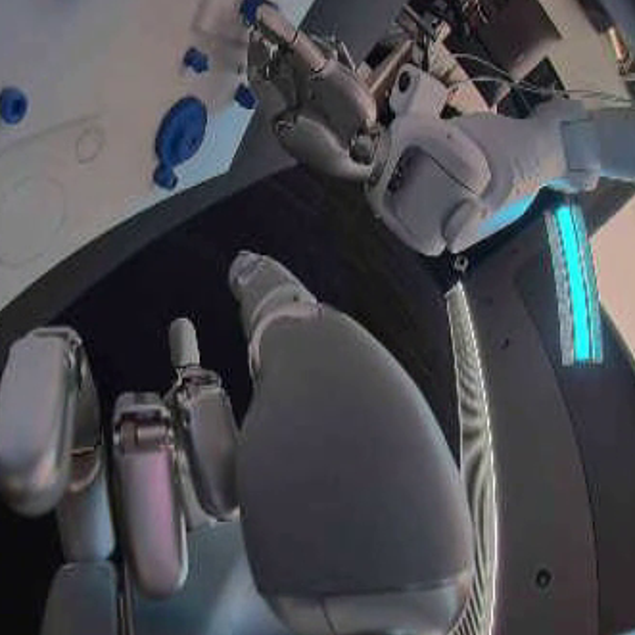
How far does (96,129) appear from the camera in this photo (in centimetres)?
12.4

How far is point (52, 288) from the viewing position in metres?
0.16

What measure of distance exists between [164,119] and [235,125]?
14.0 cm

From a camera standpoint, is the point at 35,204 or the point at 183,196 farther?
the point at 183,196

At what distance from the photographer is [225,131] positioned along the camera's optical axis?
0.30 meters

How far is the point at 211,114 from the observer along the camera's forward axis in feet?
0.81

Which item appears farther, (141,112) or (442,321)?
(442,321)

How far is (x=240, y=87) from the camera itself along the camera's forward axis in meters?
0.26

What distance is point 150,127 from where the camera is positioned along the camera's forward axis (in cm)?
17.6

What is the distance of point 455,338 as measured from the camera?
7.474ft

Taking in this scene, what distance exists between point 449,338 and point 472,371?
42.6 cm

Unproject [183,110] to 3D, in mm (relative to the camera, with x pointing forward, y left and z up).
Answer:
(189, 109, 155)

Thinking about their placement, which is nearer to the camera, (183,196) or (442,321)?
(183,196)

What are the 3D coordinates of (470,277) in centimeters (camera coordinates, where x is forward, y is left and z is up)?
(266.1, -168.2, 38.8)

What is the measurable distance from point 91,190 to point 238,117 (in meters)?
0.21

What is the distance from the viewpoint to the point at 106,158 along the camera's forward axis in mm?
149

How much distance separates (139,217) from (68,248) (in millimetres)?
105

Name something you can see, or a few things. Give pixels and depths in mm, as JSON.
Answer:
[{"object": "dark table", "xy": [91, 271], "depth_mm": 213}]
